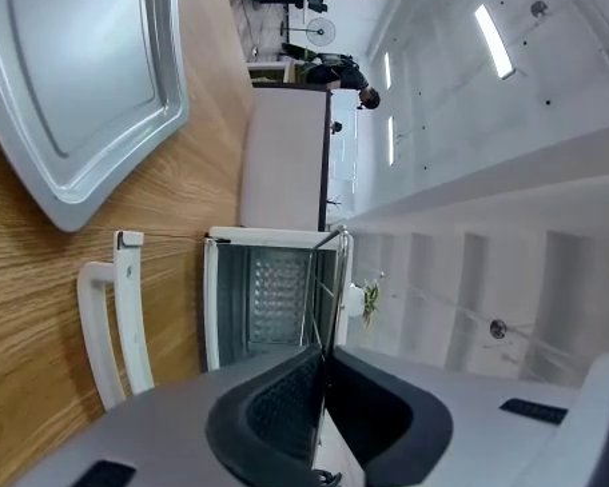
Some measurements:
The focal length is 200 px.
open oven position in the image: (270, 296)
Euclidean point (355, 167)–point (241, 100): 4.99 m
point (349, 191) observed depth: 4.97 m
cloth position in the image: not visible
